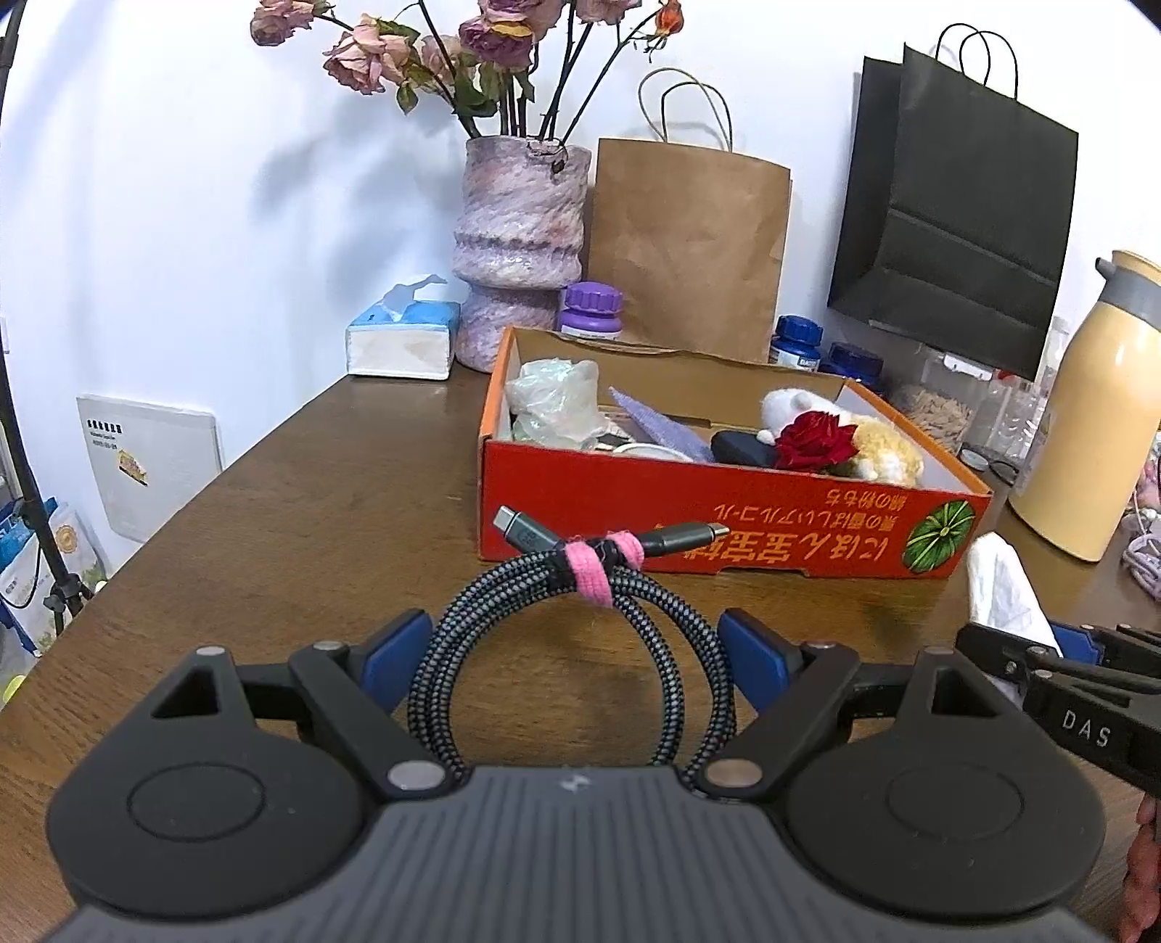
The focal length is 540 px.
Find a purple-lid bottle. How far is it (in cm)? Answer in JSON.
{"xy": [590, 313], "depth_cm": 48.8}
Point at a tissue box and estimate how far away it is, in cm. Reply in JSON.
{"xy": [413, 348], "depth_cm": 48.4}
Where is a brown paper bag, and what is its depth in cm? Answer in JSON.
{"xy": [687, 231], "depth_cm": 48.6}
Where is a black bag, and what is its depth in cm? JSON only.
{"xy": [957, 217], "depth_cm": 40.5}
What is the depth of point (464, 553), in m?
0.28
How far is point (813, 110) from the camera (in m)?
0.46
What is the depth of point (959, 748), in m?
0.05
